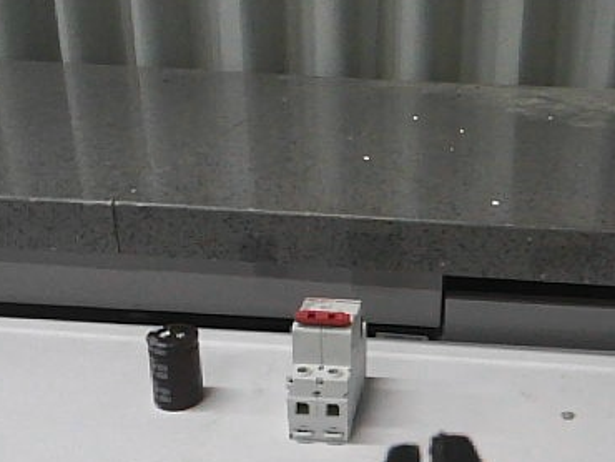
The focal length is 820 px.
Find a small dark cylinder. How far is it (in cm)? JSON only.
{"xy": [175, 341], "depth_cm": 48.9}
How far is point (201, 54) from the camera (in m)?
1.098
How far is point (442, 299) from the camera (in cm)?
59.0
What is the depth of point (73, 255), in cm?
59.3
